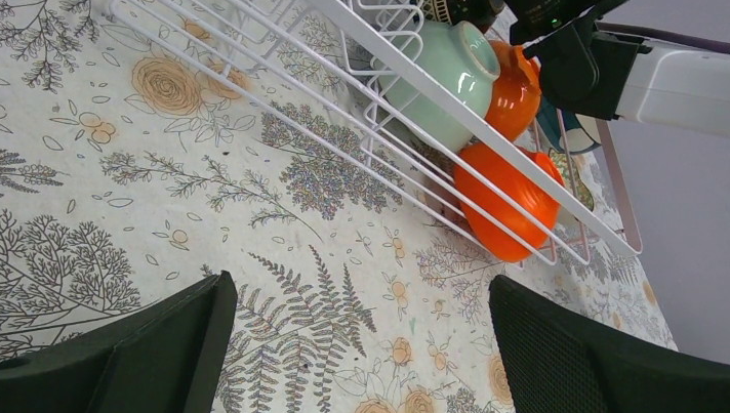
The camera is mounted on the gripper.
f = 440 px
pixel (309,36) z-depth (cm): 37
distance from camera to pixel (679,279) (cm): 72
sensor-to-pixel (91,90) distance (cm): 23
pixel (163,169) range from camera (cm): 24
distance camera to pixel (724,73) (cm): 31
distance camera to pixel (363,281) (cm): 30
